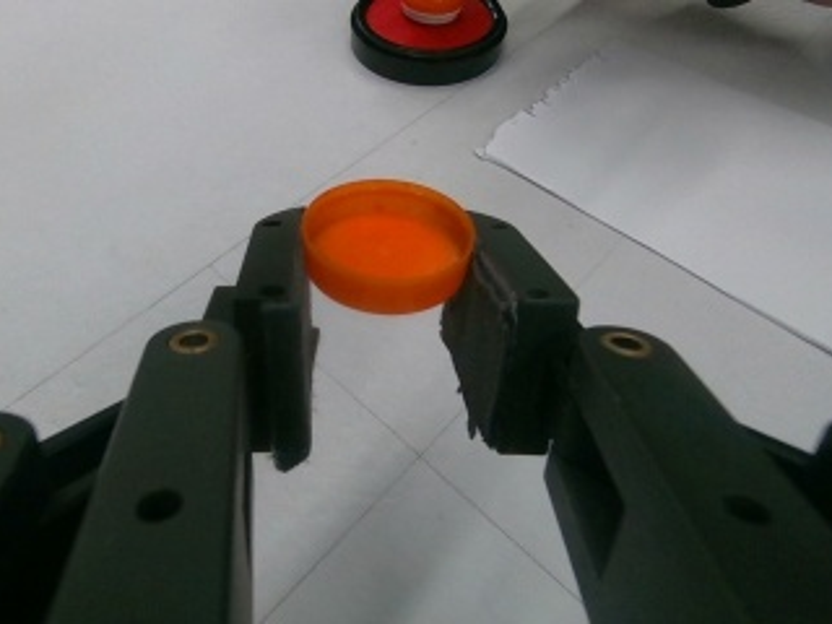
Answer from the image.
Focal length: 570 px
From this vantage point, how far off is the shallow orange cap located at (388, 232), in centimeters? 11.0 cm
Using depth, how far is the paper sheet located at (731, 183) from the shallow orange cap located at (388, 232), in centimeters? 16.8 cm
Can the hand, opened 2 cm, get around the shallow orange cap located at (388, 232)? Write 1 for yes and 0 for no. 0
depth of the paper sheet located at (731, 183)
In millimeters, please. 206 mm
